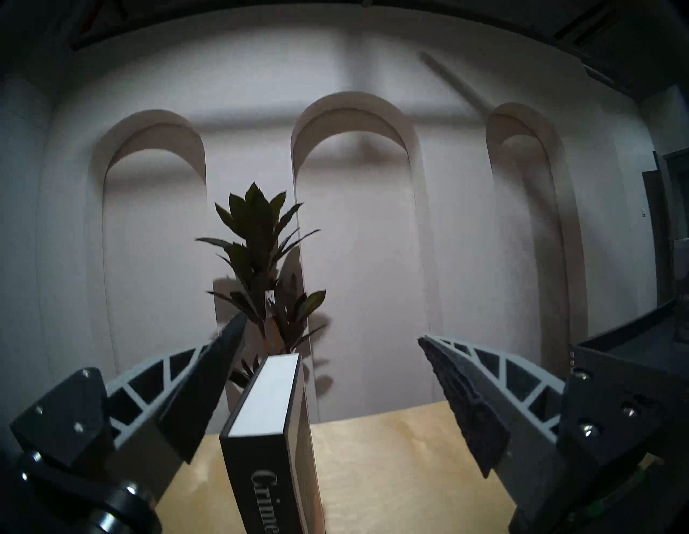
**I'd like the distance from the camera to the spot at (441, 133).**
The spot at (441, 133) sits about 1.59 m away.

**Checking: how far is the spot at (288, 305) from my camera right now?**
Approximately 1.39 m.

**depth from camera for the counter near (391, 466)**
Close to 0.42 m.

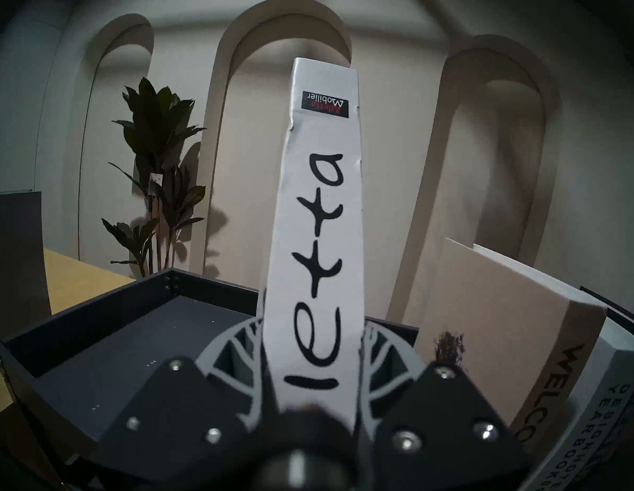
**I'd like the distance from the camera to the spot at (442, 188).**
The spot at (442, 188) sits about 1.53 m away.

**Checking: how far is the spot at (108, 174) from my camera right now?**
Approximately 1.77 m.

**depth from camera for the spot at (261, 120)**
Close to 1.59 m.

